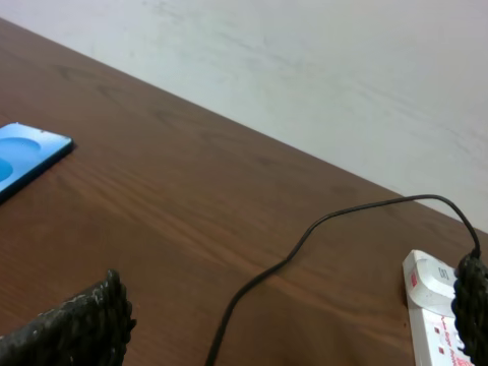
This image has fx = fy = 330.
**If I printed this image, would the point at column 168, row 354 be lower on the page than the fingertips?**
Yes.

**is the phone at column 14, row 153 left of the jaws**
Yes.

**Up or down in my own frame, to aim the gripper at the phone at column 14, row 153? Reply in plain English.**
In the gripper frame, the vertical direction toward the phone at column 14, row 153 is down.

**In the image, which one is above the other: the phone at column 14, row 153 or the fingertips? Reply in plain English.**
The phone at column 14, row 153 appears above the fingertips in the image.

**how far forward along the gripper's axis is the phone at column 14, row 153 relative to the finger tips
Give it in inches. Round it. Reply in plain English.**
For the fingertips to be even with the phone at column 14, row 153, the arm must advance 10 in.

